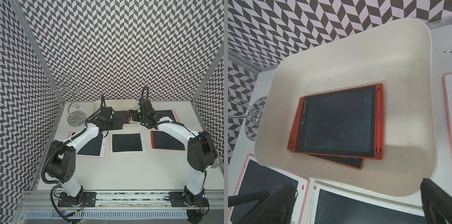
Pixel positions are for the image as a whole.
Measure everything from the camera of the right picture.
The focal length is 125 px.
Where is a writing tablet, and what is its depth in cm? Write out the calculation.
Location: (338, 124)
Edge pixels: (335, 156), (336, 91)
Size in pixels = √((336 − 335)² + (156 − 91)²) = 65 px
Real size ≈ 14.7 cm
Distance = focal length × real size / size in pixels = 125 × 14.7 / 65 = 28.3 cm
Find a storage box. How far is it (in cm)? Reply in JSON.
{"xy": [355, 48], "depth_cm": 28.1}
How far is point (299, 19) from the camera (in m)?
0.33
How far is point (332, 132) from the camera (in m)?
0.29
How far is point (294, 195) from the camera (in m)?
0.09
